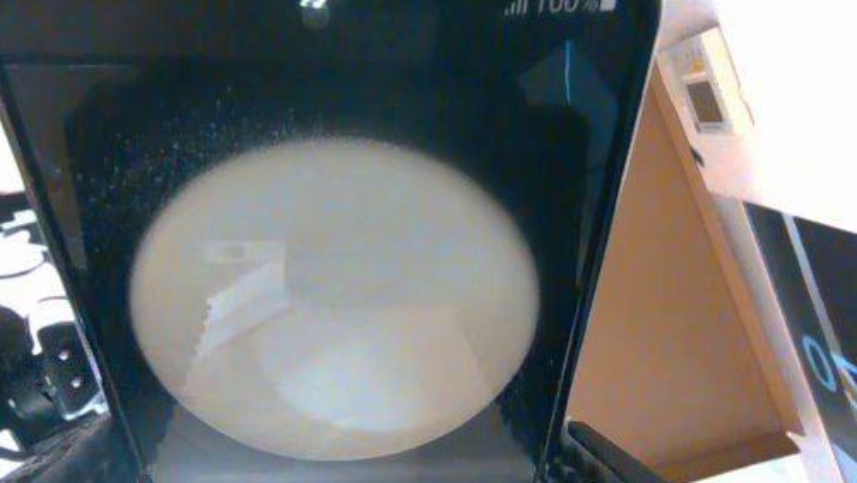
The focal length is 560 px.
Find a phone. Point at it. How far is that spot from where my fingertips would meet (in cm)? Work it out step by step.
Where the fingertips would meet: at (346, 448), depth ≈ 9.5 cm
Phone: at (322, 124), depth ≈ 6.3 cm
Forward = object depth - fingertip depth = 6.3 - 9.5 = -3.2 cm
Right of the fingertips ≈ -0.2 cm
Down from the fingertips ≈ -4.8 cm
Straight-line distance = √(forward² + right² + down²) = √((-3.2)² + (-0.2)² + (-4.8)²) = 5.8 cm
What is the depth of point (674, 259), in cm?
86.0
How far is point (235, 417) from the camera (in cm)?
8.4
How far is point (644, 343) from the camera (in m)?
0.88
